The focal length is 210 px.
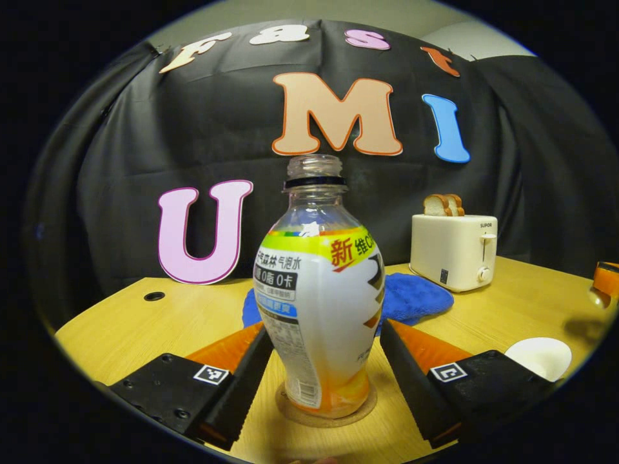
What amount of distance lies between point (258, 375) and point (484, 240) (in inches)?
17.80

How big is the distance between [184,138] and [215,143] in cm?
13.7

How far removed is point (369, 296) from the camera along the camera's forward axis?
0.093 meters

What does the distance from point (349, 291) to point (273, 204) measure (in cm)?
53.1

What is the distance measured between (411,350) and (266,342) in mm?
93

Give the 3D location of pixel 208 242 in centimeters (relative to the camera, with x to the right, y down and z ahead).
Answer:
(-32.3, 3.7, 60.4)

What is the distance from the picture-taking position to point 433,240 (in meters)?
0.423

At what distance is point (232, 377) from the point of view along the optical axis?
6.9 centimetres

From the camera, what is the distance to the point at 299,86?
0.513 meters

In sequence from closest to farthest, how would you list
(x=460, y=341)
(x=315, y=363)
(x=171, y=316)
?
(x=315, y=363) < (x=460, y=341) < (x=171, y=316)

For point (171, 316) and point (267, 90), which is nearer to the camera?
point (171, 316)

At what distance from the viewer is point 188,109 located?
1.678 feet

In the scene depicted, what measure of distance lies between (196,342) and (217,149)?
57.5 cm

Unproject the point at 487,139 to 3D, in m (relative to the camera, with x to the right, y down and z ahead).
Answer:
(0.720, -0.448, 0.525)

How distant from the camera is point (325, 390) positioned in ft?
0.337

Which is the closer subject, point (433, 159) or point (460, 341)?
point (460, 341)

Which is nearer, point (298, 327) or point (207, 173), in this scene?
point (298, 327)

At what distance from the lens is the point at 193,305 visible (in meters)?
0.400

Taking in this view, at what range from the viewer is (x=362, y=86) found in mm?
520

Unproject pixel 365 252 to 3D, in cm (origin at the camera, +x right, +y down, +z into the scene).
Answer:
(2.7, 1.1, 9.6)

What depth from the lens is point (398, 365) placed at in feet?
0.282

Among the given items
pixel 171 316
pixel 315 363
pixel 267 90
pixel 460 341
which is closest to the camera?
pixel 315 363

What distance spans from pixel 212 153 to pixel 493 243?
0.792 m
